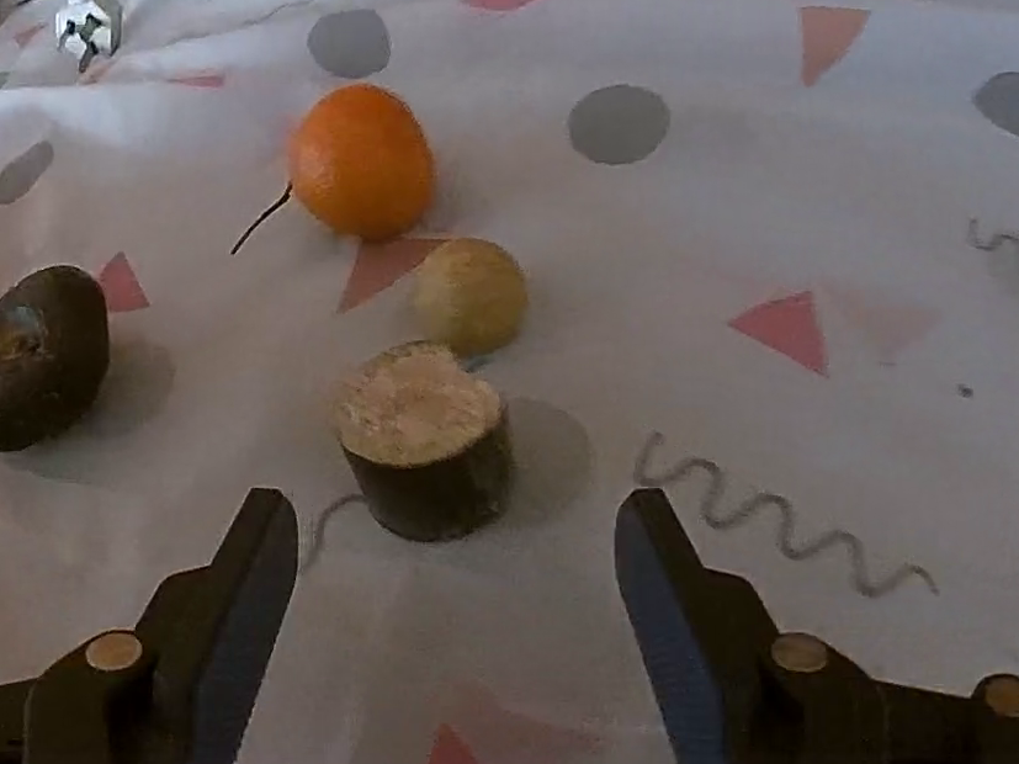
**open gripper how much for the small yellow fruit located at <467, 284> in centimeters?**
2.5 cm

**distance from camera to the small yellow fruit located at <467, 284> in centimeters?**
16.6 cm

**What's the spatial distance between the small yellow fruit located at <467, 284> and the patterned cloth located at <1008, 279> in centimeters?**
14.4 cm

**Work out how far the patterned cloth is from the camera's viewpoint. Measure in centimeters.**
16.2 cm

